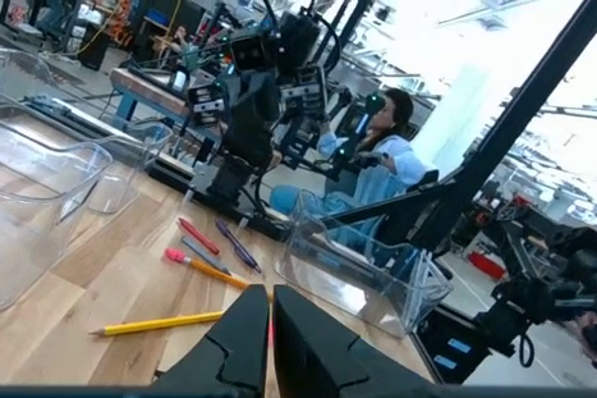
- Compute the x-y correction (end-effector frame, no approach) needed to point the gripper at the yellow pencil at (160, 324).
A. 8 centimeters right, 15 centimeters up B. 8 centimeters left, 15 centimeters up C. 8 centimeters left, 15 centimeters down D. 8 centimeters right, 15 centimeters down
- C
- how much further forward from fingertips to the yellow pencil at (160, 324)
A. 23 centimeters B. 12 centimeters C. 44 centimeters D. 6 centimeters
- A
